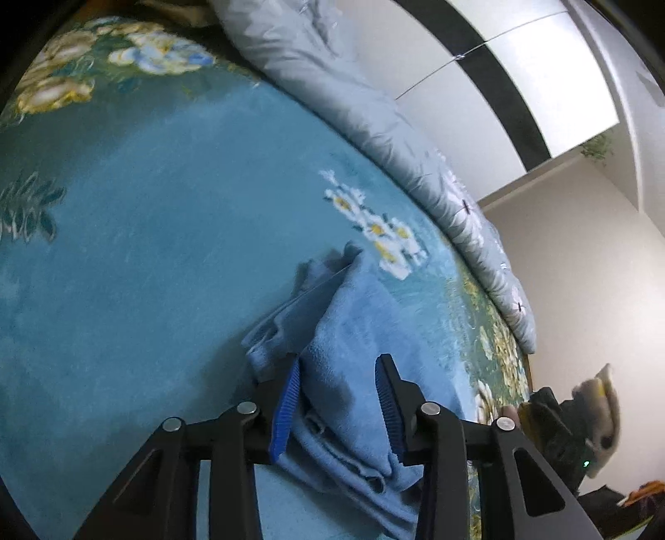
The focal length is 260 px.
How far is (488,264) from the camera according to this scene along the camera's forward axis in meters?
0.636

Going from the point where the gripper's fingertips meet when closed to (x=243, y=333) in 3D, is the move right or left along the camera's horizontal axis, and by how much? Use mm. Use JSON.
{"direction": "left", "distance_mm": 60}

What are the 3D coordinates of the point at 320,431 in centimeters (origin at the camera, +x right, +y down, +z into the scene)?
(-0.9, 8.3, 13.6)

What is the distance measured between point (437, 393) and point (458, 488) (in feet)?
0.628

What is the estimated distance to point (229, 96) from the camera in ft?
0.816

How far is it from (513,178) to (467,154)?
0.456 meters

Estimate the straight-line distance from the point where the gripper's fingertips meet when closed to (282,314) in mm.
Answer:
57

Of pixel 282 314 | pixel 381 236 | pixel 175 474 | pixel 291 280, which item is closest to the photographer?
pixel 175 474

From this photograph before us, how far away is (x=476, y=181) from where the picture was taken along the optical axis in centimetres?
161.7

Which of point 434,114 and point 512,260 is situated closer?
point 434,114

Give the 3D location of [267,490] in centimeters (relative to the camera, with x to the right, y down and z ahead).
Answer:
(-4.1, 11.8, 11.5)

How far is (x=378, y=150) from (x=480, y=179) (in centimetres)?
164.8

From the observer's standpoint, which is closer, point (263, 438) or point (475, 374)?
point (263, 438)

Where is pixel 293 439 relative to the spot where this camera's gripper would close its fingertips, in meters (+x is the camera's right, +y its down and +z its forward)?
(-0.026, 0.056, 0.008)

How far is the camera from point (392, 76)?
1.134 m

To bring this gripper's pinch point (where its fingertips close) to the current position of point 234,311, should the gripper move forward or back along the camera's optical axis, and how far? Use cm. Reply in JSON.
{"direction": "forward", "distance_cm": 3.1}

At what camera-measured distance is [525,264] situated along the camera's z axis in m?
2.260

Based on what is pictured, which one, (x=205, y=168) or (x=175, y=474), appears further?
(x=205, y=168)

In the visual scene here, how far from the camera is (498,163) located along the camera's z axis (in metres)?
1.451

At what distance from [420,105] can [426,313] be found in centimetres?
159.7

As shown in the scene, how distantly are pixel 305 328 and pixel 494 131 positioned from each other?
1952mm

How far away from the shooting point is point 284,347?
155 millimetres

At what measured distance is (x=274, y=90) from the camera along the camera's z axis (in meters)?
0.334

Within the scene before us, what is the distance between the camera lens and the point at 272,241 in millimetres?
214

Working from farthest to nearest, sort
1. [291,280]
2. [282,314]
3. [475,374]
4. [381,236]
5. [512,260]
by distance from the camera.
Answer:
[512,260] → [475,374] → [381,236] → [291,280] → [282,314]

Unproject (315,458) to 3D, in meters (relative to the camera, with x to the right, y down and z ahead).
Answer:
(-0.012, 0.099, 0.129)

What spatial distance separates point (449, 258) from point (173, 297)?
21.68 inches
